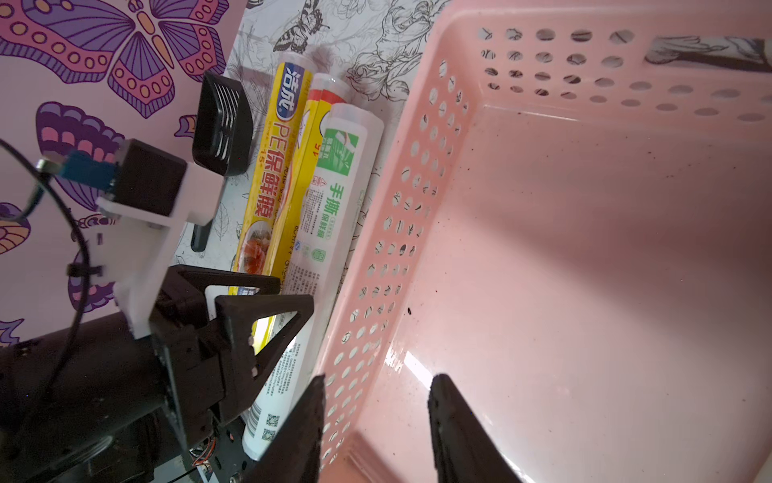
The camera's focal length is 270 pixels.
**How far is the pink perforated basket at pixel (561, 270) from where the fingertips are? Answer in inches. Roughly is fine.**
Close to 6 inches.

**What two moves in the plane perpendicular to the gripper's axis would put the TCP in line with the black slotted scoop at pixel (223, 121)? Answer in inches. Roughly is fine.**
Go 8 inches left and 2 inches up.

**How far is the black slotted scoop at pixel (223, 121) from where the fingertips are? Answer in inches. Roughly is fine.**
Close to 15 inches.

